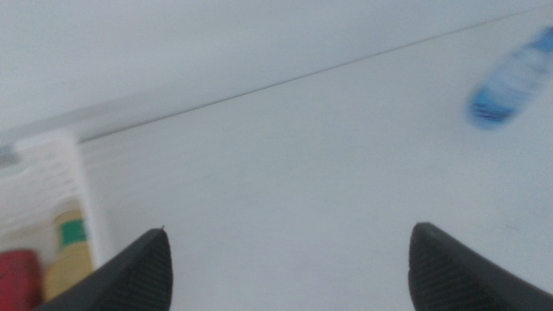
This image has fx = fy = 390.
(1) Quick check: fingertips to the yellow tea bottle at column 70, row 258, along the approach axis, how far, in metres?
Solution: 0.243 m
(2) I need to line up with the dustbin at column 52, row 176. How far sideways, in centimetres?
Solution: left: 24.4 cm
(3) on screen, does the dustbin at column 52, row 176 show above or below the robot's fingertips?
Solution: above
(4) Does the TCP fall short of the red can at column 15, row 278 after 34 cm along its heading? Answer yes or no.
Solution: no
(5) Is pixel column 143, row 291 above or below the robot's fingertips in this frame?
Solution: below
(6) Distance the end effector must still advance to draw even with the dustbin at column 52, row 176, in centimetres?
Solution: 28.8 cm
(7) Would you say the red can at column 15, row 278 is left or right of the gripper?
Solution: left
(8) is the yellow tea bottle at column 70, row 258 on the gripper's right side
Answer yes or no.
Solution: no
